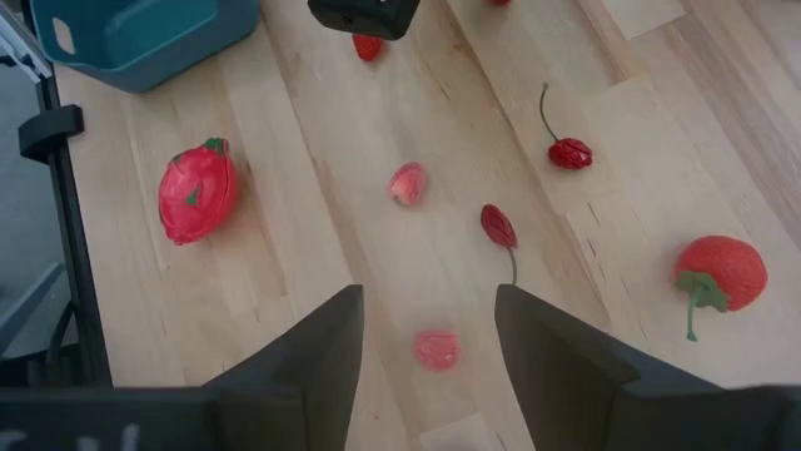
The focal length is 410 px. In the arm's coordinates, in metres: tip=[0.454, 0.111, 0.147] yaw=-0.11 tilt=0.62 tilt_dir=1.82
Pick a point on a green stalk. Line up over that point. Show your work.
Green stalk: pixel (707, 295)
Going straight down, the gripper lands at: (474, 310)
Offset right in the picture ≈ 0.121 m
Offset up in the picture ≈ 0.006 m
Picture right, in the arm's axes = (cos(yaw), sin(yaw)) = (cos(-0.11), sin(-0.11)) = (0.994, -0.110)
Picture up, in the arm's axes = (-sin(yaw), cos(yaw)) = (0.110, 0.994)
Move = offset right × picture right + offset up × picture up = 0.121 × (0.994, -0.110) + 0.006 × (0.110, 0.994) = (0.121, -0.007) m
New position = tip + move = (0.454, 0.111) + (0.121, -0.007) = (0.575, 0.104) m
Length of the move = √(0.121² + (-0.007)²) = 0.121 m
Lined up to begin with (within 0.02 m)? 0.121 ≥ 0.02, so no
